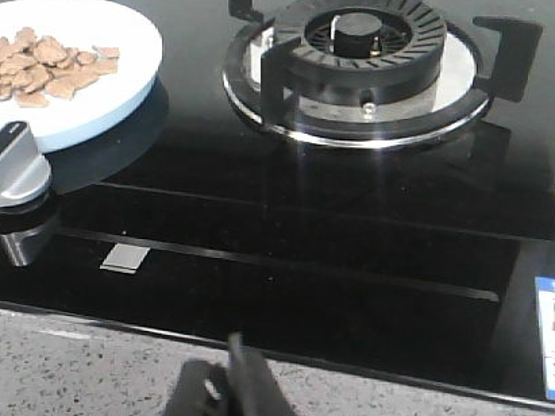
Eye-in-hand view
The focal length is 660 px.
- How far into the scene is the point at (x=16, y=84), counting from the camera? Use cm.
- Close to 42.8 centimeters.
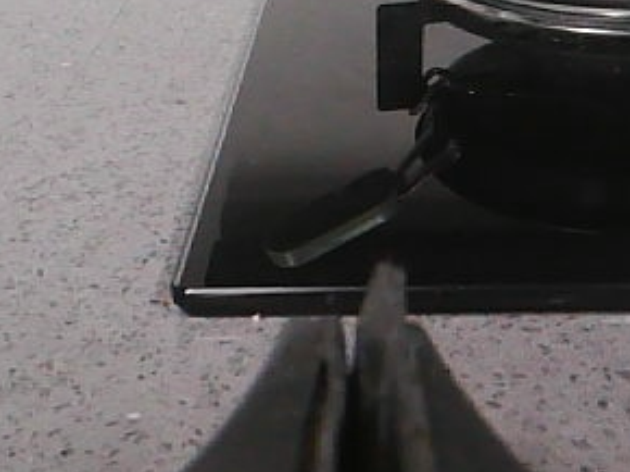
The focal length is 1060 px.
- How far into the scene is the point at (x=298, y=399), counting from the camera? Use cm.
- Close to 10.1 centimeters.
